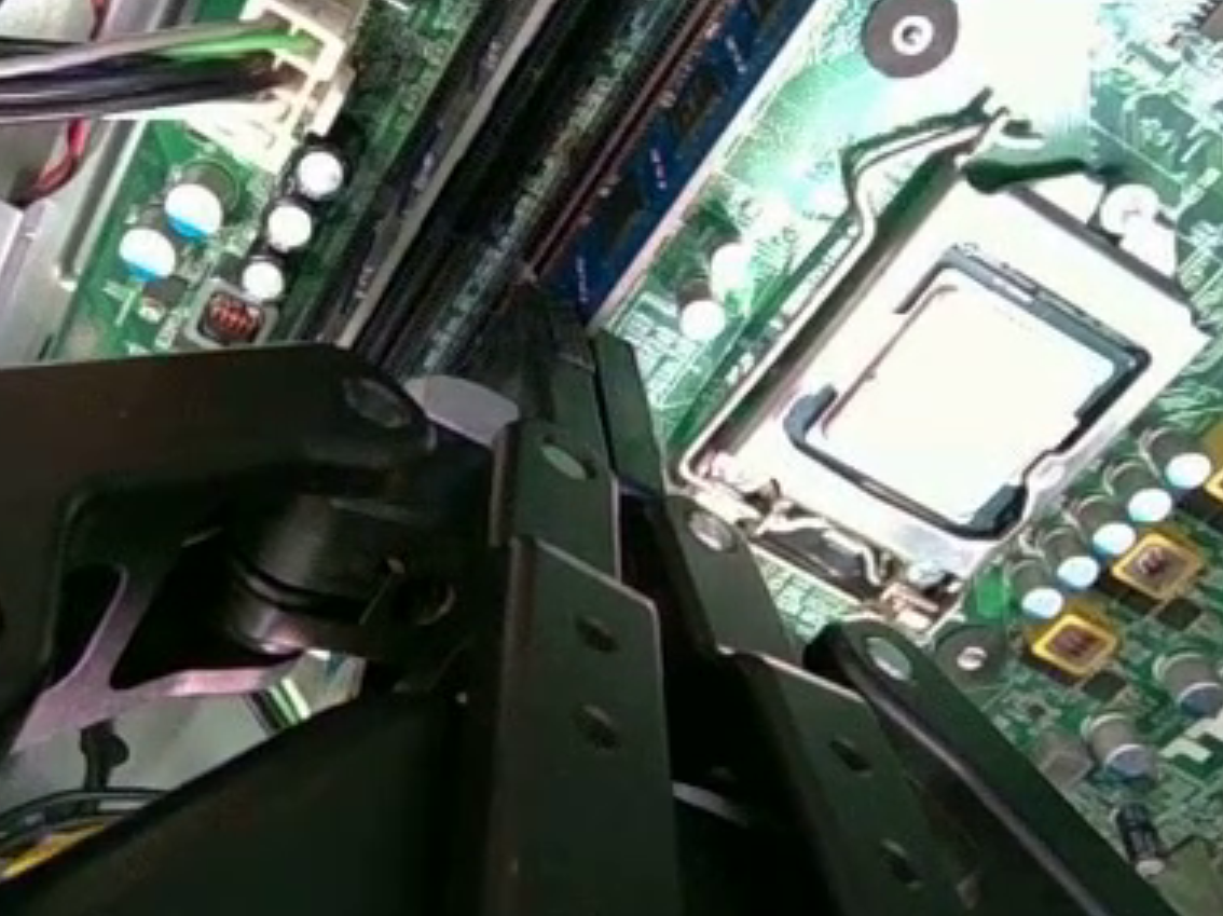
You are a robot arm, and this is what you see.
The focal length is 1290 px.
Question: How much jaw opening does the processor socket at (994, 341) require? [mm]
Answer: 55 millimetres

